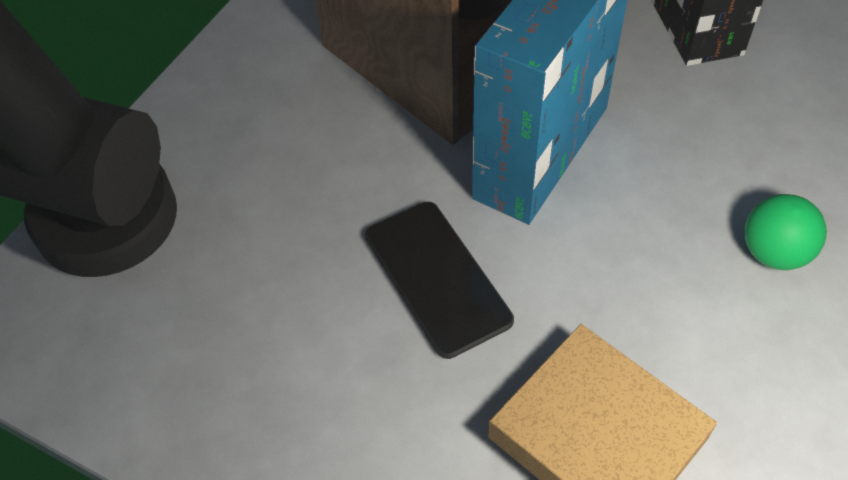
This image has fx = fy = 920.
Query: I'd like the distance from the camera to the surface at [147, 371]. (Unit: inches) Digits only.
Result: 31
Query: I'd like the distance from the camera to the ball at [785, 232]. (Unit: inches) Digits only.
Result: 31
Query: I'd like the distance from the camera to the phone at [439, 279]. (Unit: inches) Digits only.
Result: 32
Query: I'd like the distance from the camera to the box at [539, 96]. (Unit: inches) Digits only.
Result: 28
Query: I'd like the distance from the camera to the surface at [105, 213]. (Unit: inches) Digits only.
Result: 30
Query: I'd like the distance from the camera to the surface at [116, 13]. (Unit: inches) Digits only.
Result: 83
